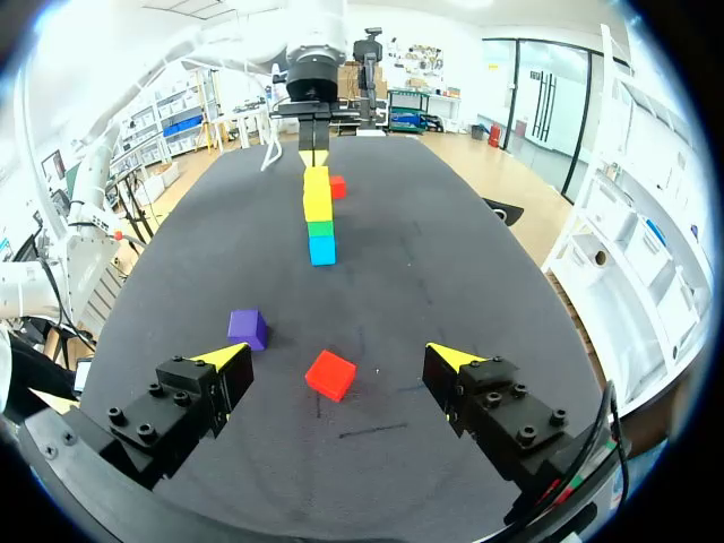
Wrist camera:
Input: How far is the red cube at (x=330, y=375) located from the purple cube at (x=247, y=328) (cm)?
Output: 8.8 centimetres.
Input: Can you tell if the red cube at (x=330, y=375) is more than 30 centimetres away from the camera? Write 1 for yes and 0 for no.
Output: 0
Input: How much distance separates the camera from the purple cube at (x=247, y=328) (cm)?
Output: 20.1 centimetres.
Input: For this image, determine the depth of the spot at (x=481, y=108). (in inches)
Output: 139.7 inches.
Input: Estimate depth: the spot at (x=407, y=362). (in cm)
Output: 20.7 centimetres.
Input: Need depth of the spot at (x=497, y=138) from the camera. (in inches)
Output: 132.1 inches.
